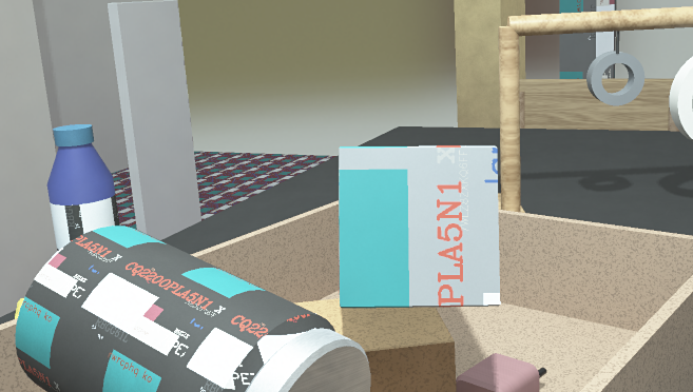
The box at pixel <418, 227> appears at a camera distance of thirty-seven centimetres.
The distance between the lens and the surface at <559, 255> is fifty-six centimetres.
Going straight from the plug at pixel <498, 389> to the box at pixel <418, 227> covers twelve centimetres.
